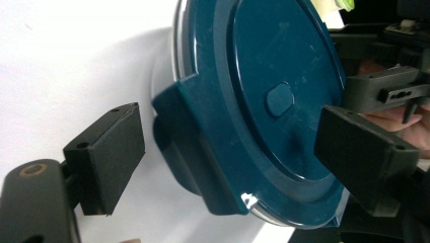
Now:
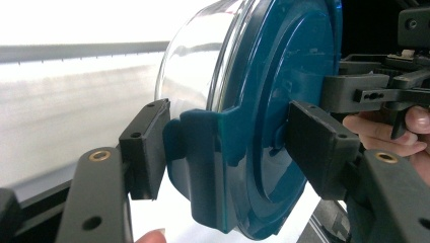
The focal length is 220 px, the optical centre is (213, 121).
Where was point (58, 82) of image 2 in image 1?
out of view
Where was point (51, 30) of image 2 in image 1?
out of view
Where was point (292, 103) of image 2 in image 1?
moved
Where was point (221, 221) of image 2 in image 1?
moved
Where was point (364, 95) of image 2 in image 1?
moved
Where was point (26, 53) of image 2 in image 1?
out of view
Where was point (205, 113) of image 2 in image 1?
moved
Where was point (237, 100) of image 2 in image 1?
moved
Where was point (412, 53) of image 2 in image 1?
moved
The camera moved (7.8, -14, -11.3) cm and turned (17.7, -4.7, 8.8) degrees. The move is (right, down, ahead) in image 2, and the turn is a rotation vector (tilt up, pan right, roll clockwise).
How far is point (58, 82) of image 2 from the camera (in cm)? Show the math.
Same point in image 1: out of view, so can't triangulate
Depth by eye ≈ 30.8 cm
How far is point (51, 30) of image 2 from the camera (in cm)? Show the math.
Same point in image 1: out of view, so can't triangulate
Depth by eye ≈ 34.6 cm
